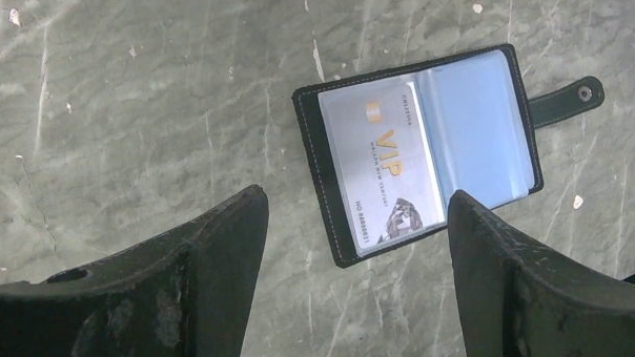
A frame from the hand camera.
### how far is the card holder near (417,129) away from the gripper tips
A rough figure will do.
About 13cm

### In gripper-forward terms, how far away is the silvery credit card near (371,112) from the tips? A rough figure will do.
About 10cm

